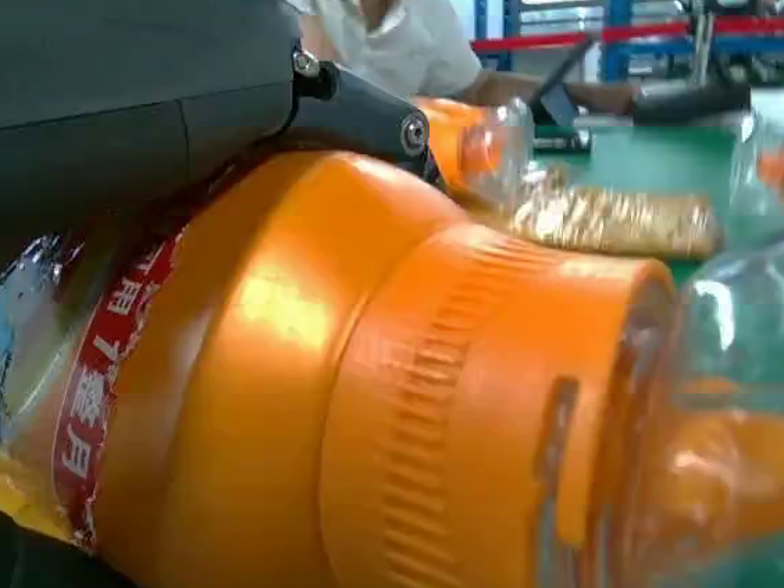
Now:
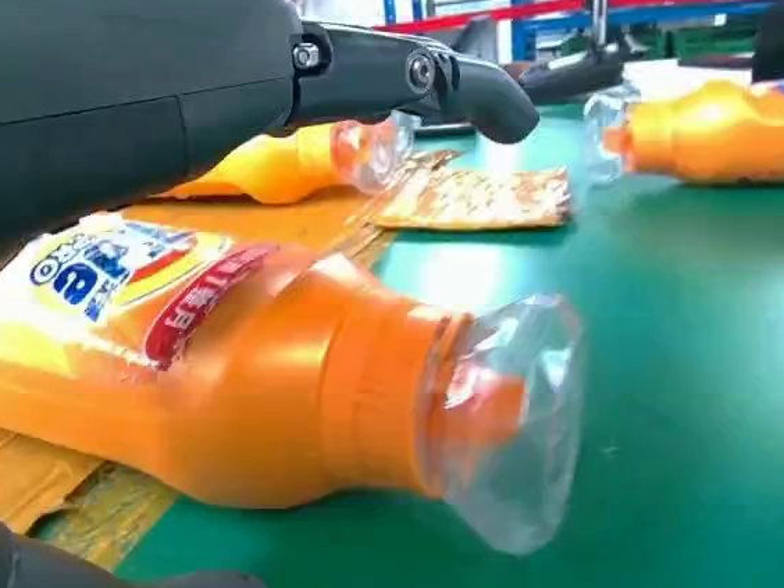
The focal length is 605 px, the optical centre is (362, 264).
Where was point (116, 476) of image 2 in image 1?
hidden
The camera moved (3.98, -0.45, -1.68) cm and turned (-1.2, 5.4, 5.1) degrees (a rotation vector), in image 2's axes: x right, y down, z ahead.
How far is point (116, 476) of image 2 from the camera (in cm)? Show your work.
Match in image 1: hidden, so can't triangulate
Estimated depth ≈ 18.9 cm
